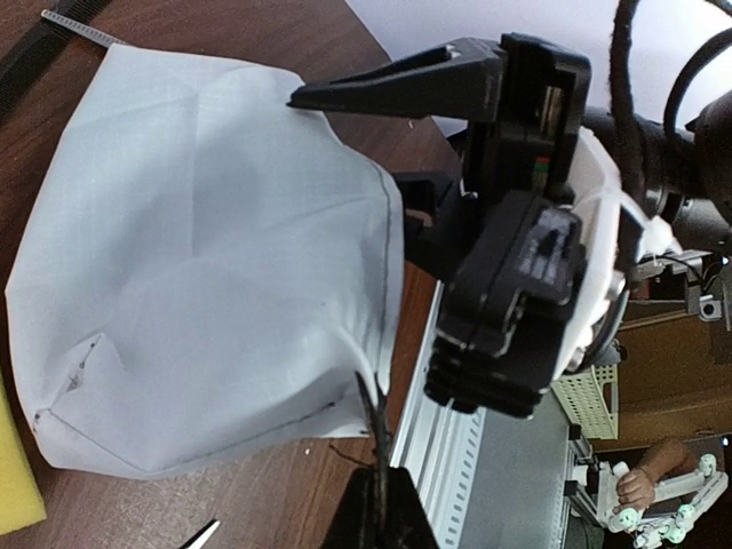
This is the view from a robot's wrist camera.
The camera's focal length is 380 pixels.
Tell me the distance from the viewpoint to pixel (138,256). About 12.7 cm.
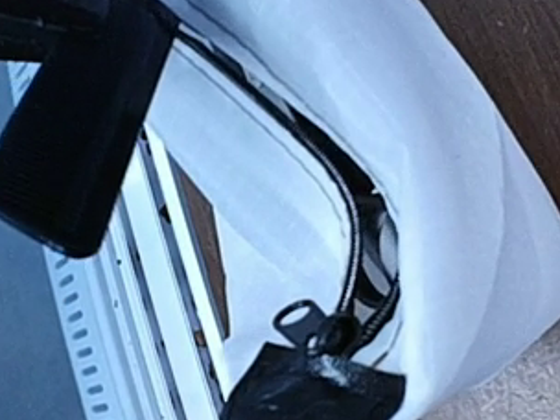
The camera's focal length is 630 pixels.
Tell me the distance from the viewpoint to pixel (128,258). About 31.5 cm.
